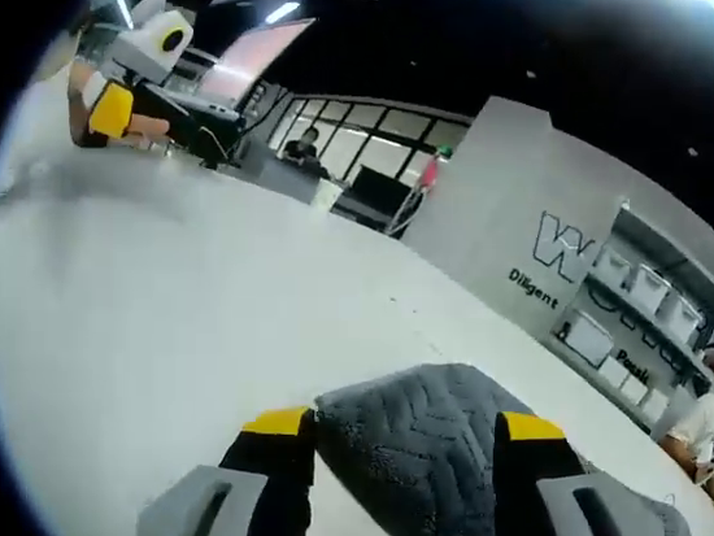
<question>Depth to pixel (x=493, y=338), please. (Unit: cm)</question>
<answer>~46.2 cm</answer>
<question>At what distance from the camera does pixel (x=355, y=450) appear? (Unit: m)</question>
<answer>~0.101 m</answer>
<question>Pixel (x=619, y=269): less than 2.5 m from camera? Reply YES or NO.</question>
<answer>YES</answer>
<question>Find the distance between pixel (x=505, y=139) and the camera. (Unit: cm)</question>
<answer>~228.8 cm</answer>
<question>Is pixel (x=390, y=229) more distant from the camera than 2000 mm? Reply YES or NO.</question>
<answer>YES</answer>
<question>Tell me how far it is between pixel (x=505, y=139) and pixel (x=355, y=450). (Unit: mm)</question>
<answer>~2995 mm</answer>
